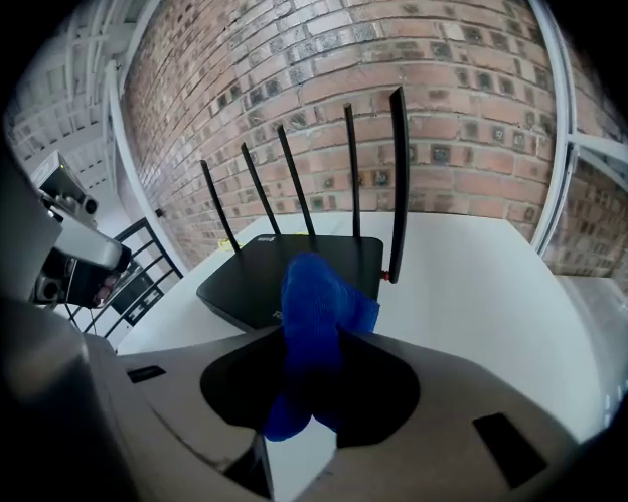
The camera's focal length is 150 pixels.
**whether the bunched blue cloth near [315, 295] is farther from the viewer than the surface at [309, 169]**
No.

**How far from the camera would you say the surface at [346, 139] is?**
32.4 centimetres.

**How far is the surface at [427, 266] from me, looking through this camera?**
21.1 centimetres.

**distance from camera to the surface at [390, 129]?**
27.0 centimetres.

